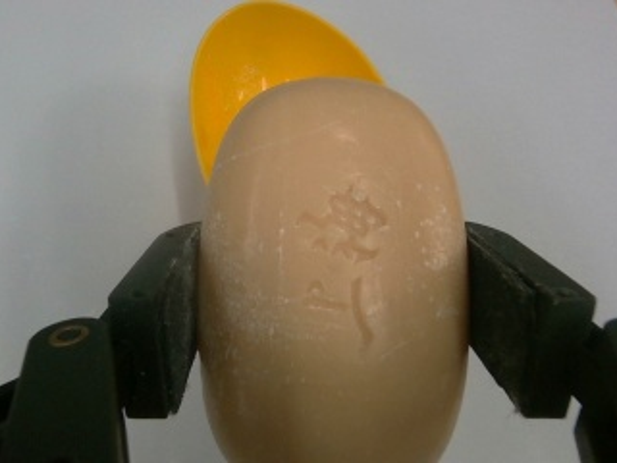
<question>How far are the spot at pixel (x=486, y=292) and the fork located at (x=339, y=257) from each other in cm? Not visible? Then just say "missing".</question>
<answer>missing</answer>
